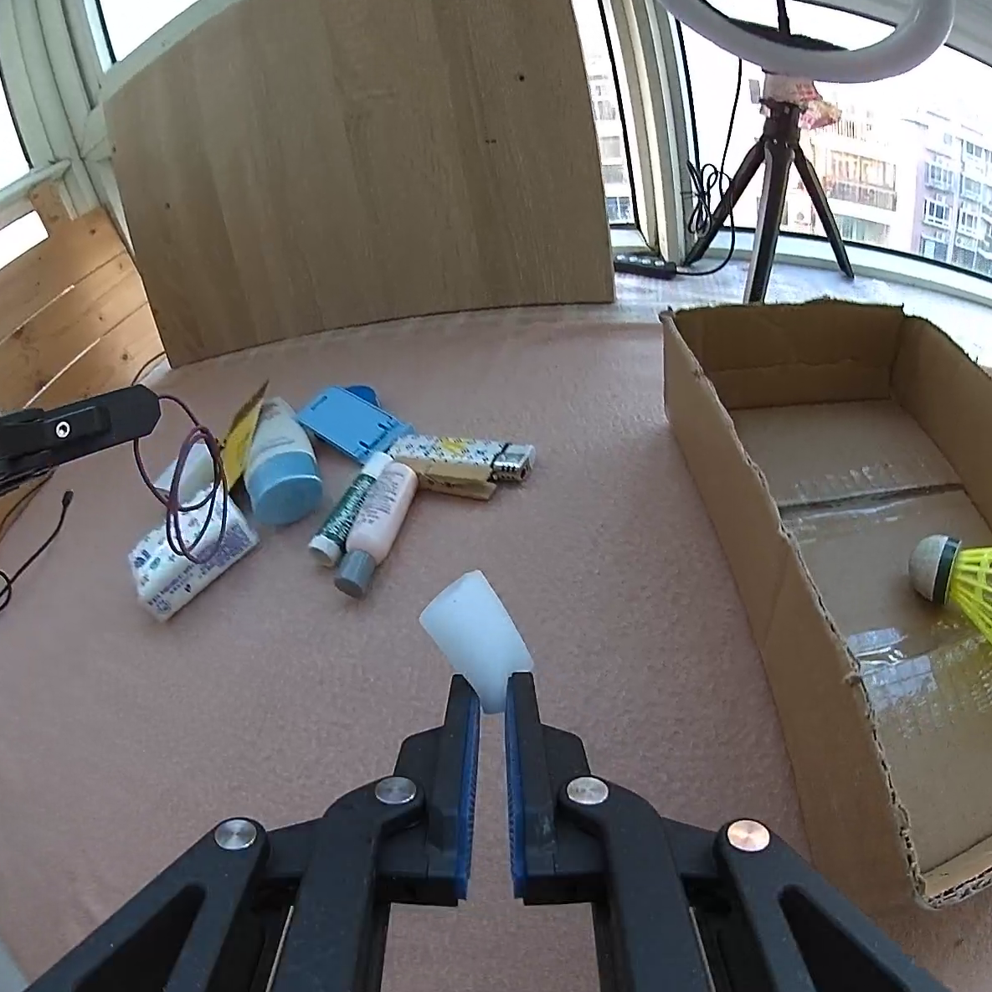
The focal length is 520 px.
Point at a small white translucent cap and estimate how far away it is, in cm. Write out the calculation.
Location: (476, 636)
Edge pixels: (450, 665), (512, 621)
Apparent span = sqrt((512 - 450)^2 + (665 - 621)^2) = 76 px
Physical span ≈ 1.8 cm
Distance from the camera = focal length * physical span / apparent span = 520 * 1.8 / 76 = 12.3 cm
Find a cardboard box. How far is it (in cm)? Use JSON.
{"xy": [765, 553], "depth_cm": 14.7}
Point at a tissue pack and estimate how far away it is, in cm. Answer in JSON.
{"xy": [193, 545], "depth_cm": 24.1}
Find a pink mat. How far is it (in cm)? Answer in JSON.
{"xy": [286, 711], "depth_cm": 19.9}
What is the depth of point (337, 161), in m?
0.350
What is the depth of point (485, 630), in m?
0.116
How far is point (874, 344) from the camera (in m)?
0.214
